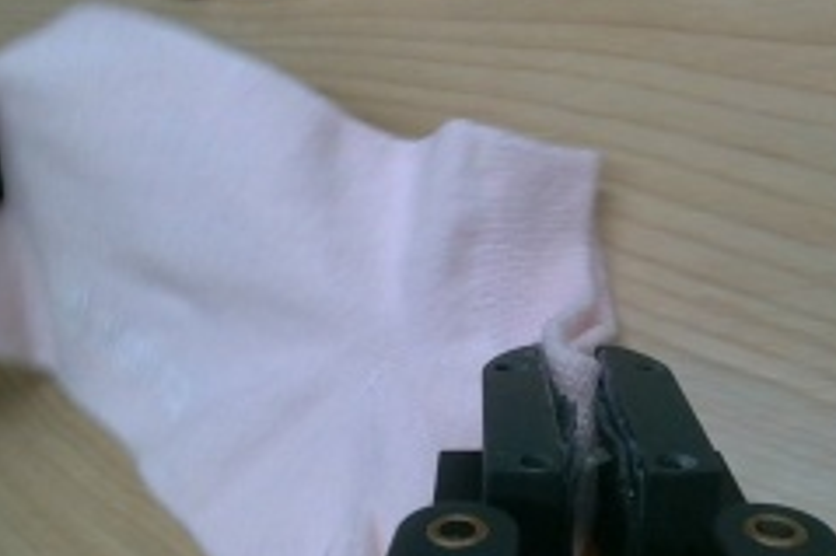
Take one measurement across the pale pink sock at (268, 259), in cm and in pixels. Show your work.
Real span: about 7.5 cm
Endpoints: (186, 526), (319, 94)
Apparent span = sqrt((319 - 186)^2 + (526 - 94)^2) = 452 px
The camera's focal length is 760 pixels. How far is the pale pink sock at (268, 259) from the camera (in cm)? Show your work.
Depth = focal length * real span / apparent span = 760 * 7.5 / 452 = 12.6 cm
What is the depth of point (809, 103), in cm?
13.1
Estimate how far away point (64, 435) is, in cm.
16.2
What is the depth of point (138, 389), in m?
0.144
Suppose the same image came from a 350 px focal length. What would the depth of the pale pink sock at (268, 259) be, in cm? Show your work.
Depth = focal length * real span / apparent span = 350 * 7.5 / 452 = 5.8 cm
